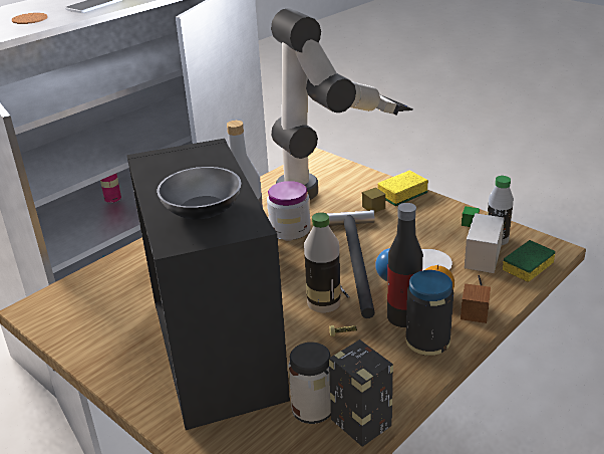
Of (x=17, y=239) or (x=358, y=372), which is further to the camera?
(x=17, y=239)

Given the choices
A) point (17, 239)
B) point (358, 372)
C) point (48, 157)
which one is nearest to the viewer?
point (358, 372)

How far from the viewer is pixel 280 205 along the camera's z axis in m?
1.51

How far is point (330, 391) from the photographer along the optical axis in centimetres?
109.4

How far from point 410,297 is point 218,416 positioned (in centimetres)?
35.6

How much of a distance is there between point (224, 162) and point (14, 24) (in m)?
0.98

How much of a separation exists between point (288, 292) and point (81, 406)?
2.187 ft

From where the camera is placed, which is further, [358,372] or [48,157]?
[48,157]

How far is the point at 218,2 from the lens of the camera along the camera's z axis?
2018mm

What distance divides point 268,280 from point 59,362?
46.3cm

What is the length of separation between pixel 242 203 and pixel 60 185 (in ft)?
3.62

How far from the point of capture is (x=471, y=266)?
1.43 m

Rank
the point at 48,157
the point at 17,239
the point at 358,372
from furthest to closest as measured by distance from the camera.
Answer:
the point at 48,157 > the point at 17,239 > the point at 358,372

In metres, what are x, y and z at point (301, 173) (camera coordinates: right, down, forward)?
(-0.001, -0.123, 1.666)

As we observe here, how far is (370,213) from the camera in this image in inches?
62.34

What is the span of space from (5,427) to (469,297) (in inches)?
59.73

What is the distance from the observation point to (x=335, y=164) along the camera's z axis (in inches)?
72.45

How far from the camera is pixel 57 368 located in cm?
127.8

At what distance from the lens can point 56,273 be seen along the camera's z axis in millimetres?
2404

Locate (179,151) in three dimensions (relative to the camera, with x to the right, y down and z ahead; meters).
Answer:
(-0.206, -0.127, 1.228)

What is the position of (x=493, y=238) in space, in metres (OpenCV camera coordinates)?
(0.369, 0.022, 1.398)

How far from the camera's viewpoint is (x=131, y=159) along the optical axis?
3.972 feet
